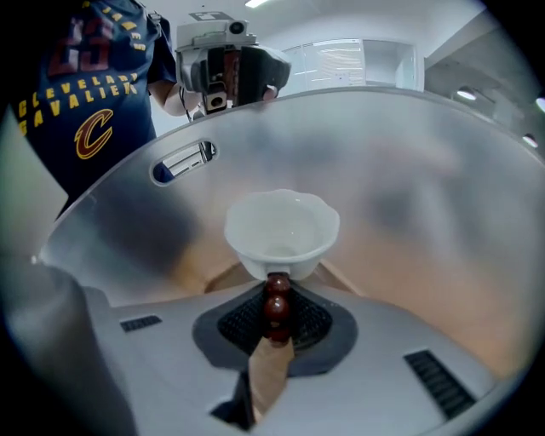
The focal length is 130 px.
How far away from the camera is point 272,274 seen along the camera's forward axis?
3.83 inches

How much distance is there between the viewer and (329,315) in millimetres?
55

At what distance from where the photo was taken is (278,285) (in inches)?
3.58

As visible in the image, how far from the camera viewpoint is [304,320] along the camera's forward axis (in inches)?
2.88

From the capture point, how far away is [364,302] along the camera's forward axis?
0.06 metres

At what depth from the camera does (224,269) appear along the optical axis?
22.9 centimetres

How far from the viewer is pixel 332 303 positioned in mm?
63

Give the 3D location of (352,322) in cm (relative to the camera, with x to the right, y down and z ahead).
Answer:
(3.4, 4.9, 4.5)

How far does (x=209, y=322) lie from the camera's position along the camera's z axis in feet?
0.14

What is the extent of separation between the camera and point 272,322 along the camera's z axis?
80mm
